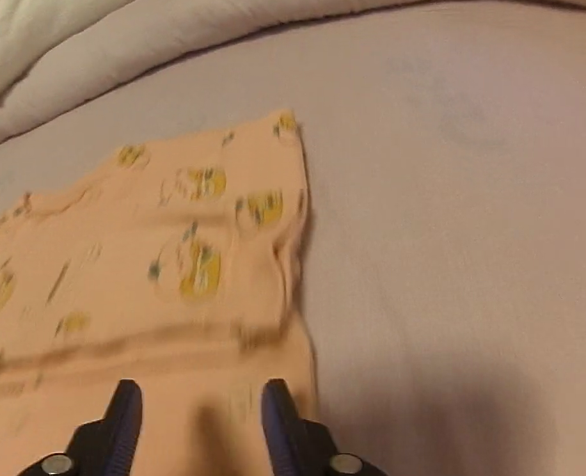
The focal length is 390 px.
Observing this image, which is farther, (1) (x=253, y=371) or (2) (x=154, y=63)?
(2) (x=154, y=63)

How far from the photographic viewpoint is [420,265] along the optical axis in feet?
0.57

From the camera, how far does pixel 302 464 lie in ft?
0.25

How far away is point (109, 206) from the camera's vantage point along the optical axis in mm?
246

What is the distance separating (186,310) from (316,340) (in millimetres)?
62

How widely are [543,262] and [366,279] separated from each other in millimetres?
90

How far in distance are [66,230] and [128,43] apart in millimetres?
241

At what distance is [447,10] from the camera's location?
0.34m

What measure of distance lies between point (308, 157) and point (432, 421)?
0.541 ft

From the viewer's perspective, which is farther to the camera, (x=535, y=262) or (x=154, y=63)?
(x=154, y=63)

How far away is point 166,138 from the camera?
299 millimetres

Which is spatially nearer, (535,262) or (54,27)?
(535,262)

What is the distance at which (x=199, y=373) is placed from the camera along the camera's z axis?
0.509 feet

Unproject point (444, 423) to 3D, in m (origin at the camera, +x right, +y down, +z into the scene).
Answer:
(0.061, 0.066, 0.129)

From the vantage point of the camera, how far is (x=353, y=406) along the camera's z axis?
14.2cm

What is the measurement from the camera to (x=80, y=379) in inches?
6.51

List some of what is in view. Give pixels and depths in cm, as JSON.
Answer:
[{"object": "white padded blanket", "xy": [2, 18], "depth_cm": 33.3}]

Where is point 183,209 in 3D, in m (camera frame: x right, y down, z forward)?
(-0.063, -0.017, 0.221)
